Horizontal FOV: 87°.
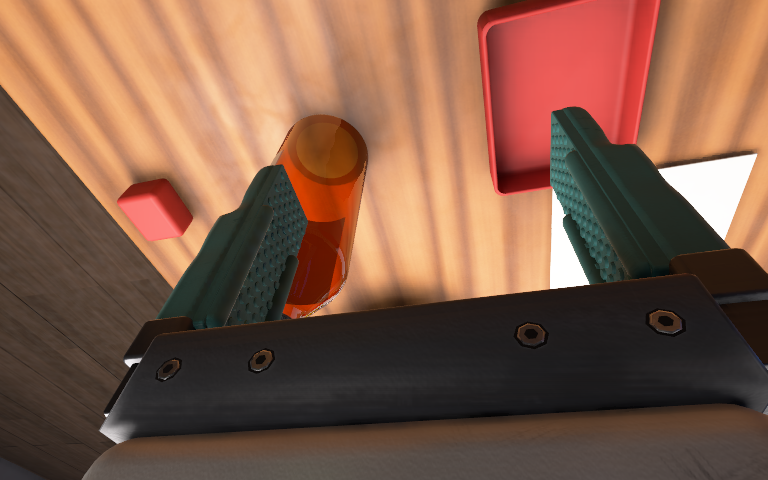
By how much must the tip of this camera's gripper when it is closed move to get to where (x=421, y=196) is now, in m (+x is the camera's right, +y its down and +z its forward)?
(0.022, -0.014, 0.215)

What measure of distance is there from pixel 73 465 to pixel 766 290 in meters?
4.182

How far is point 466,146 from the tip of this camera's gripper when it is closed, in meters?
0.195

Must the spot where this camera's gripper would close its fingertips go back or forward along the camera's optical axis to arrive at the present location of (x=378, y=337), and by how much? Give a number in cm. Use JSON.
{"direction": "back", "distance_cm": 8.5}

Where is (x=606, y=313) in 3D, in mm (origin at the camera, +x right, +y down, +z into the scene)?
(32, 11, 59)

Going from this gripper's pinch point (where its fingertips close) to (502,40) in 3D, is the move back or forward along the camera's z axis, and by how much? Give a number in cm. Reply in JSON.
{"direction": "forward", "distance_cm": 12.3}

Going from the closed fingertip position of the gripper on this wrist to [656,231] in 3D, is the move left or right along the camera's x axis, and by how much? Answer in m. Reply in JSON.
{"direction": "right", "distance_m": 0.043}

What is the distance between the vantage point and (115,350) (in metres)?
1.956

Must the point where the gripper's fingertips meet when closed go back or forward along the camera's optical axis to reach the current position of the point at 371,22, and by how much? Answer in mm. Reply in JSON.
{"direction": "forward", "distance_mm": 124}

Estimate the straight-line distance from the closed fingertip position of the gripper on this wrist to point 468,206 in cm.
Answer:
22.8

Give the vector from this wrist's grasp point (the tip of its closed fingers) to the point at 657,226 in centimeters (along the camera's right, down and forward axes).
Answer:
(4.4, 2.2, -6.9)

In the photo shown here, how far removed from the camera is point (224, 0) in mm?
271

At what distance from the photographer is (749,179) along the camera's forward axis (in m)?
0.335

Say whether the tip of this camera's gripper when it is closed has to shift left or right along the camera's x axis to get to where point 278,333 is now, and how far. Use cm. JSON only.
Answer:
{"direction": "left", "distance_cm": 3.0}

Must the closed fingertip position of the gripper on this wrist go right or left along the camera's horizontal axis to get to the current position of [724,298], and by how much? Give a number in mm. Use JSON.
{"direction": "right", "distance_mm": 44}

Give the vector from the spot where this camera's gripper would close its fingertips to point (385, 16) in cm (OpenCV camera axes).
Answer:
(-1.1, -12.4, 12.1)

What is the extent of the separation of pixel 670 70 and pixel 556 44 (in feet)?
0.278

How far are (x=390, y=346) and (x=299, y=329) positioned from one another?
0.017 metres

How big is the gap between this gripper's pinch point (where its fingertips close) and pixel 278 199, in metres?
0.051

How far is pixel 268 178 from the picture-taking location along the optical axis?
0.144 meters
